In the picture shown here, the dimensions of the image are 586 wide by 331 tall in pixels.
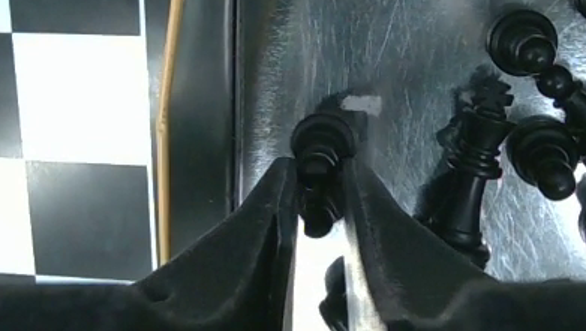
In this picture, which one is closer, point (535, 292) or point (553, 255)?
point (535, 292)

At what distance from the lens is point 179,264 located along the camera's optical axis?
0.089 metres

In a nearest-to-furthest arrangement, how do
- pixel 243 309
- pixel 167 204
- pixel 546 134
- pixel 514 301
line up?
1. pixel 514 301
2. pixel 243 309
3. pixel 167 204
4. pixel 546 134

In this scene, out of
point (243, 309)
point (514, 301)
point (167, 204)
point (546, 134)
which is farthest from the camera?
point (546, 134)

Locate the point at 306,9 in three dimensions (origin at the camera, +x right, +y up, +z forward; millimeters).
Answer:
(3, 38, 155)

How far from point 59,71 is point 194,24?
0.047 m

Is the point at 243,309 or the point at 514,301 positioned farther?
the point at 243,309

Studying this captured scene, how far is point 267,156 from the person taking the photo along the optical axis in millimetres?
168

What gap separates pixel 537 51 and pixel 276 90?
0.063 meters

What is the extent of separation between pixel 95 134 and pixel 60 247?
33 millimetres

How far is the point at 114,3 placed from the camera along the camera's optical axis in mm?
148

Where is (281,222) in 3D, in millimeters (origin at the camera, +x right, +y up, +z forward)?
(-2, -9, 106)

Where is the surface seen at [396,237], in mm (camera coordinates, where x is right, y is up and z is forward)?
(15, -10, 97)

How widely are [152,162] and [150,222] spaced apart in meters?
0.016

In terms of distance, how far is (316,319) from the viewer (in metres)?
0.182

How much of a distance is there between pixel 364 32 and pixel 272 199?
5.9 cm

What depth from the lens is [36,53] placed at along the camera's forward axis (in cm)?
15.4

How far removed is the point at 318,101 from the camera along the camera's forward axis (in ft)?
0.531

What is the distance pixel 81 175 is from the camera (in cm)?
16.3

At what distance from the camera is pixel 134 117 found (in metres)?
0.156

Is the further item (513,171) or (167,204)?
(513,171)

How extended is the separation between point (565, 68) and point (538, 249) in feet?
0.157

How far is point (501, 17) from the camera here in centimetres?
14.7
